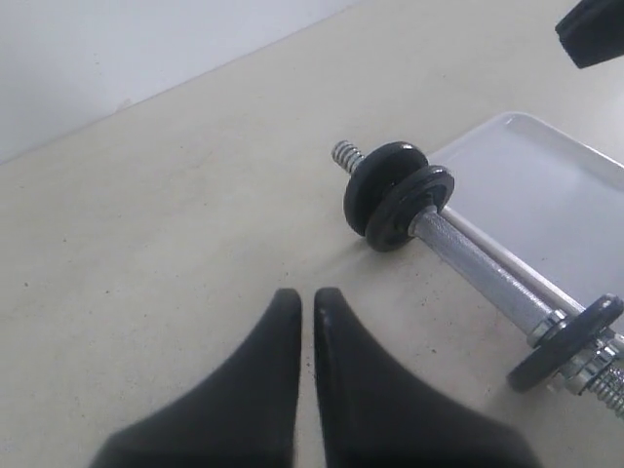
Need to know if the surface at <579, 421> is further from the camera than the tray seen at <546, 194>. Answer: no
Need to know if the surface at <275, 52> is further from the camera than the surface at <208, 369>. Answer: yes
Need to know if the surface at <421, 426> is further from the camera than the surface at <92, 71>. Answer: no
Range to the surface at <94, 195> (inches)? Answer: about 20.0 inches
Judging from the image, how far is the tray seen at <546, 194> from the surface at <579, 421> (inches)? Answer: about 8.5 inches
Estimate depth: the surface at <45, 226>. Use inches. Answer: about 18.9 inches
